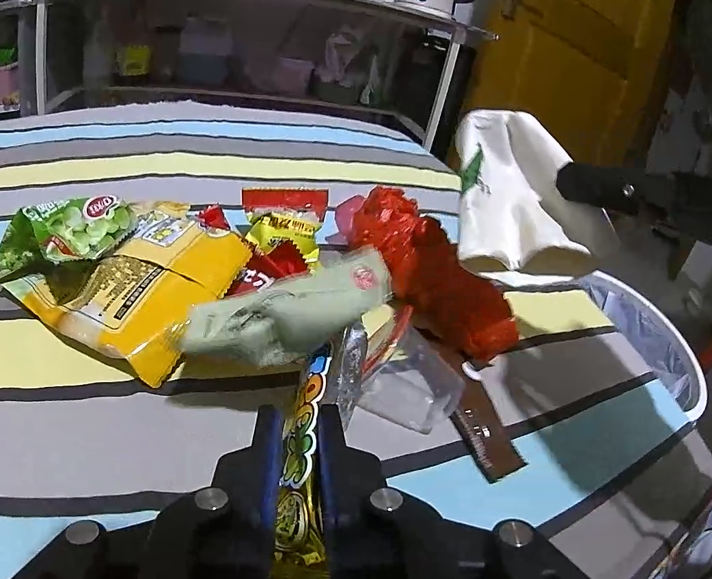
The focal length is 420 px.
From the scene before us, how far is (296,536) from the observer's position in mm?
91

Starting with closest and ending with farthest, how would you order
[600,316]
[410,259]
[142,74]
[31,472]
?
[31,472] < [410,259] < [600,316] < [142,74]

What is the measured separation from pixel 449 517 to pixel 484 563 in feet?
0.296

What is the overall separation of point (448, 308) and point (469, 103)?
108.5 cm

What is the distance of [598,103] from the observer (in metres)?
1.202

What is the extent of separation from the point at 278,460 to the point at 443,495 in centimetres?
8.9

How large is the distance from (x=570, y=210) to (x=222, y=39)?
3.879 ft

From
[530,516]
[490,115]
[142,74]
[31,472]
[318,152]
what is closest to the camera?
[31,472]

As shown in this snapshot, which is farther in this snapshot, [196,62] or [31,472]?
[196,62]

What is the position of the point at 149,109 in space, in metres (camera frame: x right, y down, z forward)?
(-0.234, -0.215, 0.416)

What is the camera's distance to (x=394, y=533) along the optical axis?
0.232ft

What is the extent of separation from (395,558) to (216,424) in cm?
10.4

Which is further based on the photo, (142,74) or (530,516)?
(142,74)

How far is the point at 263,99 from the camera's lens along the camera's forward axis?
45.96 inches

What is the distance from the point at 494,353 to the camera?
0.208 meters

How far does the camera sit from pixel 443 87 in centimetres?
97.5

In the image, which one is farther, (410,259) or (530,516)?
(410,259)

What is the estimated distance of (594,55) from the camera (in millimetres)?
1075

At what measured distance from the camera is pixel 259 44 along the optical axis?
111.7 cm

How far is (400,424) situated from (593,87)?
1477 millimetres

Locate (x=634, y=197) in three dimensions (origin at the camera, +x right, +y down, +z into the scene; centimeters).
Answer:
(11.8, -3.9, 14.5)

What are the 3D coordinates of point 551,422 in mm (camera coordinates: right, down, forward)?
(104, 67, 196)

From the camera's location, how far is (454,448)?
0.170m
